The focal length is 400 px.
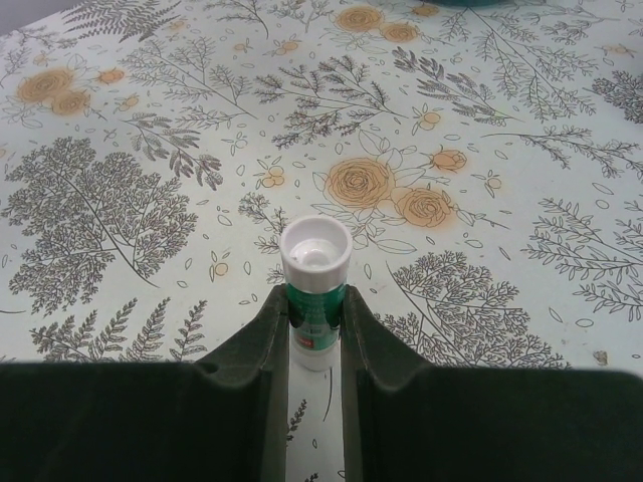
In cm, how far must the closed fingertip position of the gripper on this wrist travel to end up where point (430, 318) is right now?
6.4

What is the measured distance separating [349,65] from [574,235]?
19.4 cm

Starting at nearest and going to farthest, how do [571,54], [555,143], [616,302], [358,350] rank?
[358,350] → [616,302] → [555,143] → [571,54]

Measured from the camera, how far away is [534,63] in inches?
10.90

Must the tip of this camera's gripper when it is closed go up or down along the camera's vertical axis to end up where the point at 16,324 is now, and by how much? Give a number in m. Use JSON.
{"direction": "down", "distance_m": 0.022}

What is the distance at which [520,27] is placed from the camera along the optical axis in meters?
0.302

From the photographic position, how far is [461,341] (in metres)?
0.176

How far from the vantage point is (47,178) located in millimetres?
259

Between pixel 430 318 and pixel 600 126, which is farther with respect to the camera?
pixel 600 126

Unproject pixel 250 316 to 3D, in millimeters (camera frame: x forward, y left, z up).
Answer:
(192, 35, -35)

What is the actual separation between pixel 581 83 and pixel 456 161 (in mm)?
113

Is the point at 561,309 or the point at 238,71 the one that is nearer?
the point at 561,309

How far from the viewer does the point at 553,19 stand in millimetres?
303

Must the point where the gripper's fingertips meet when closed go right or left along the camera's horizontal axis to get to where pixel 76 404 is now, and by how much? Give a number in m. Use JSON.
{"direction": "left", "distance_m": 0.019}

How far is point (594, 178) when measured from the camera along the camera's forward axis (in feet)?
0.715

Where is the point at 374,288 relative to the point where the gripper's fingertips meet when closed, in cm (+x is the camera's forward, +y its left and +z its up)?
(4.5, -2.7, -0.2)

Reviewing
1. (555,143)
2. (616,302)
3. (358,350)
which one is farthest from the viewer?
(555,143)

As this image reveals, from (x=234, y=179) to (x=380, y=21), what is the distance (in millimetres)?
196

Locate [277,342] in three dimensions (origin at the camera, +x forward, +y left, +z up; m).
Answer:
(0.096, 0.011, -0.024)

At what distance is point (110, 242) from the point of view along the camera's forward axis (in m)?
0.225

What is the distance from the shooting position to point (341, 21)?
330 mm

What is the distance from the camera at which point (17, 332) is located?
0.652 feet

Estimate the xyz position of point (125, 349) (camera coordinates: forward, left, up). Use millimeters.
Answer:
(188, 95, -50)

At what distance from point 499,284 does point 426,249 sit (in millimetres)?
39

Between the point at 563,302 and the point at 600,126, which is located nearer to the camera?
the point at 563,302

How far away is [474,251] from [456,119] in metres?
0.100
